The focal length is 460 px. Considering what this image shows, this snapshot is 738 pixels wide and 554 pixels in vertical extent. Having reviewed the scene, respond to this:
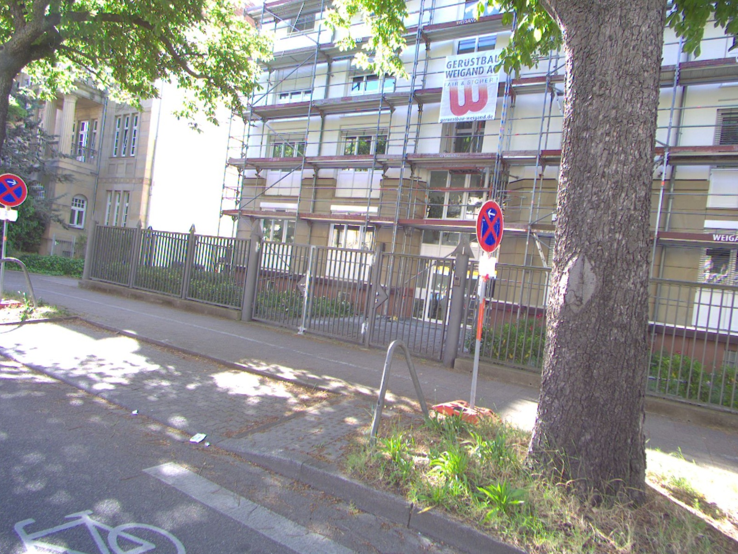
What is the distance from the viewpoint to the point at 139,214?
2441 centimetres

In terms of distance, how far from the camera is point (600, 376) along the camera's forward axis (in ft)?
10.1

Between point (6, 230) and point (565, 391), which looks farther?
point (6, 230)

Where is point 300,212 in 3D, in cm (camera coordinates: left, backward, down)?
(270, -1843, -245)

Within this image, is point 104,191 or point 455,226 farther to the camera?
point 104,191

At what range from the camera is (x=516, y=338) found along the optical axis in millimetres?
8282

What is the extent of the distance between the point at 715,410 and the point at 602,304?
495cm

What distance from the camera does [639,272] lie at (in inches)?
121

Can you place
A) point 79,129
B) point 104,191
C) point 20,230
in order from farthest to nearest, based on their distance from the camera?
point 79,129 > point 104,191 > point 20,230

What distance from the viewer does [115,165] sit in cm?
2591

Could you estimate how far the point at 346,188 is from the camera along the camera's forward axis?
1755 centimetres

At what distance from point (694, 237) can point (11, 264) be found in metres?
24.2

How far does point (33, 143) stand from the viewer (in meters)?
27.8

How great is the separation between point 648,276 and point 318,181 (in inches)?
620

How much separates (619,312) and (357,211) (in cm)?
1430

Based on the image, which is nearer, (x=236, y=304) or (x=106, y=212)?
(x=236, y=304)

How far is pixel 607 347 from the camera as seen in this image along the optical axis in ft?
10.0

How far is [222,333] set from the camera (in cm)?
938

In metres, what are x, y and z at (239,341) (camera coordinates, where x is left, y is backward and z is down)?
(2.43, -8.71, 1.17)

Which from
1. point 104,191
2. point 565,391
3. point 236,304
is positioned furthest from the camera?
point 104,191

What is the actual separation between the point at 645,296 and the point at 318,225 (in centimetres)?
1545

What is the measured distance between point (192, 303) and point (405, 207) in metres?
7.57

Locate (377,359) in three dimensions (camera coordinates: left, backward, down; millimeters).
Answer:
(-177, -8509, 1491)
